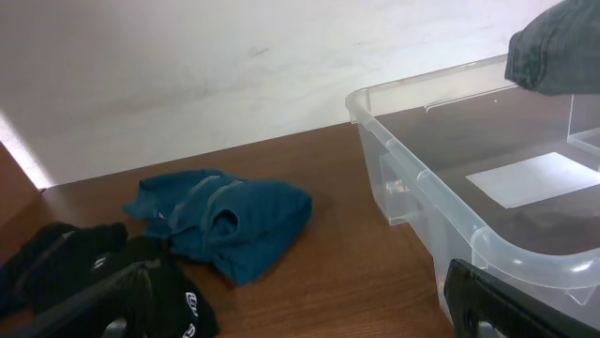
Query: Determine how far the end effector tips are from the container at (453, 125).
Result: The distance separating the container from the fingertips is 35 centimeters.
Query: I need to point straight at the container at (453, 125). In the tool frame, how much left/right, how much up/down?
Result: Aligning the claw with the container at (453, 125) in the end effector's frame takes 19 centimeters right and 4 centimeters down.
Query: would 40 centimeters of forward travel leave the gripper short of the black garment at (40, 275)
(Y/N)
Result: N.
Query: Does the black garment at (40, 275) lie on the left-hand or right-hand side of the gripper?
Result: The side of the gripper that the black garment at (40, 275) is on is the left.
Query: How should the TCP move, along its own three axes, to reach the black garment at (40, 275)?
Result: The TCP reaches the black garment at (40, 275) after a tool-frame translation of 30 centimeters left, 19 centimeters down and 19 centimeters forward.
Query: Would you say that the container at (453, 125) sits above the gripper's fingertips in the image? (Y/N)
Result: Y.
